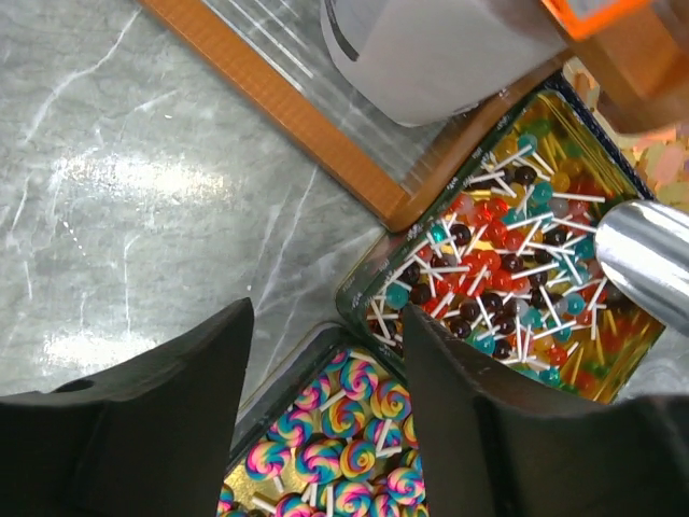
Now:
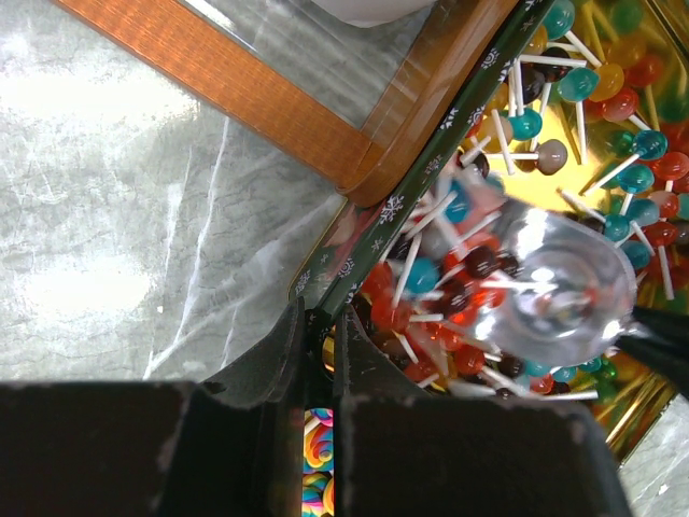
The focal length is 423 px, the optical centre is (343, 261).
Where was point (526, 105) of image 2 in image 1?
[505, 185]
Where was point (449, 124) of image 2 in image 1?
[452, 186]
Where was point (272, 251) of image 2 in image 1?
[329, 260]
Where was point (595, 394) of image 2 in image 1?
hidden
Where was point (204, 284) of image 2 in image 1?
[280, 275]
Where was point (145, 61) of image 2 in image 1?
[282, 129]
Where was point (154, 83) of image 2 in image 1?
[277, 143]
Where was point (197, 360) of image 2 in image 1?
[265, 330]
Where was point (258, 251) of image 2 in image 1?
[320, 258]
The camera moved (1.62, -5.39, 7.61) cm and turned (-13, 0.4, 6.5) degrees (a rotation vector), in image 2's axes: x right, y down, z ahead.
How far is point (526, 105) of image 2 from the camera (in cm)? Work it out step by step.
Match in image 1: (505, 185)
Lens distortion: small
With the camera's turn undone = (505, 185) rotated by (13, -0.4, -6.5) degrees = (498, 61)
Disparity in y = 61 - 105 = -44 px
Pixels from centre = 61 - 261 = -200 px
Depth = (focal length * move down - pixels from centre * move ahead) / disparity = (423 * (-5.39) - (-200) * 7.61) / (-44) = (-2279.97 - (-1522)) / (-44) = -757.97 / (-44) = 17.2 cm
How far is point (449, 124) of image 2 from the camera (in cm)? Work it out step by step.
Match in image 1: (452, 186)
Lens distortion: small
With the camera's turn undone = (452, 186) rotated by (13, -0.4, -6.5) degrees = (441, 68)
Disparity in y = 68 - 124 = -56 px
Pixels from centre = 68 - 261 = -193 px
Depth = (focal length * move down - pixels from centre * move ahead) / disparity = (423 * (-5.39) - (-193) * 7.61) / (-56) = (-2279.97 - (-1468.73)) / (-56) = -811.24 / (-56) = 14.5 cm
